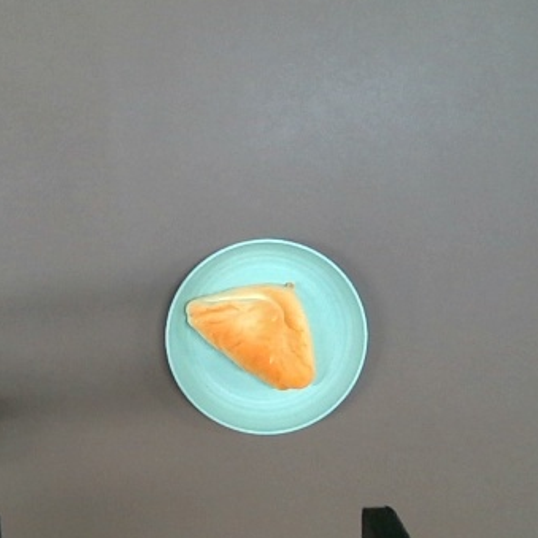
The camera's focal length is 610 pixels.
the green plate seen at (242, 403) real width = 8.0 in
